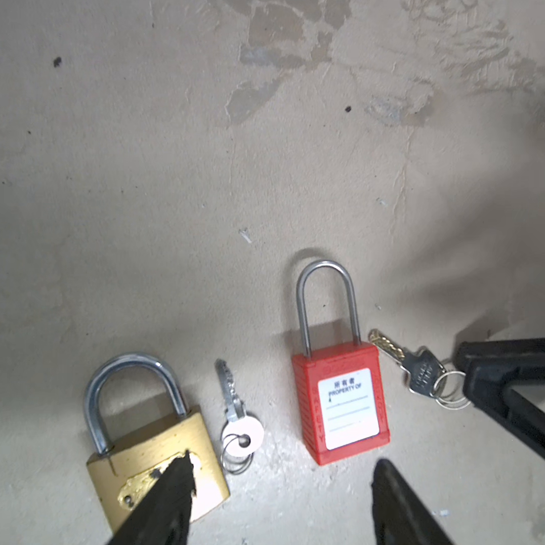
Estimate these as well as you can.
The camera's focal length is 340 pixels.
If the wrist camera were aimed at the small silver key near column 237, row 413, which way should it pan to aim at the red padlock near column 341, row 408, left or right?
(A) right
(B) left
A
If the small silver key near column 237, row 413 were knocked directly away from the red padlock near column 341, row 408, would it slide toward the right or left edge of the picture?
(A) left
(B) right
A
